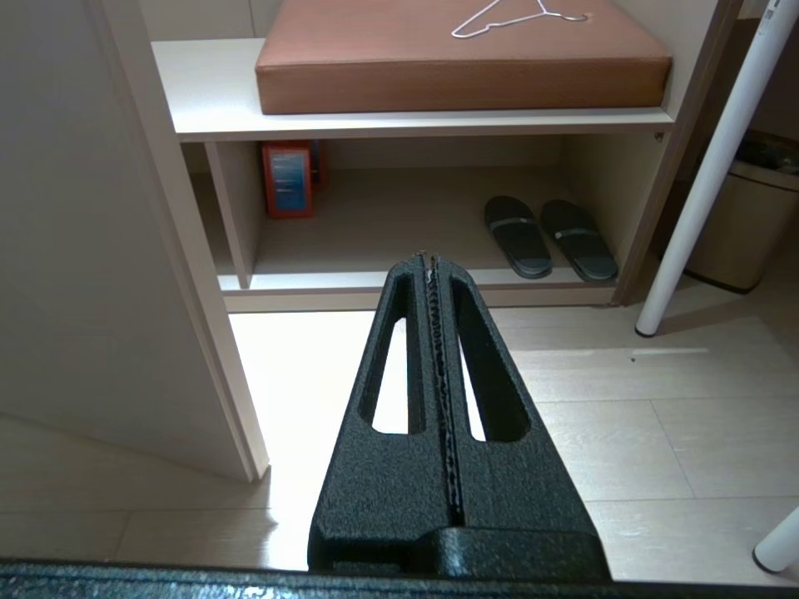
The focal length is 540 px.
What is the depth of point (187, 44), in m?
1.165
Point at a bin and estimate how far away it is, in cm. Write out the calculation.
Pixel: (777, 165)
Edge pixels: (723, 287), (790, 139)
Apparent size = sqrt((790 - 723)^2 + (287 - 139)^2) = 162 px
Real size: about 31.4 cm
Distance = focal length * real size / apparent size = 540 * 31.4 / 162 = 104.7 cm
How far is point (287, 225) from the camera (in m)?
1.295
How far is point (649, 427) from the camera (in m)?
0.905
